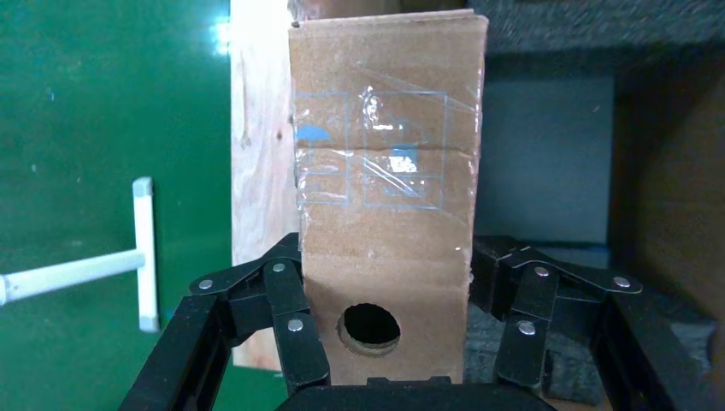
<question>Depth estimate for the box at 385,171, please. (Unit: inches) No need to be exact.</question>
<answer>5</answer>
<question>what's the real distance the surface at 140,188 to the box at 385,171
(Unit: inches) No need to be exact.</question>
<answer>18</answer>
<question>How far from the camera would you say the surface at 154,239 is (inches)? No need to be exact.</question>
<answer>19</answer>
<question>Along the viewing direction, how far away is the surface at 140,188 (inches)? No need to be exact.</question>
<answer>18</answer>
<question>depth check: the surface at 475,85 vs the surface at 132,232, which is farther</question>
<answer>surface at 132,232</answer>
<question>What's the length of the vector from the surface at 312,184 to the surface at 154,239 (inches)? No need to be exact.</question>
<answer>17</answer>
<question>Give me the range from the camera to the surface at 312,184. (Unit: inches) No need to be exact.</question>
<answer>5</answer>
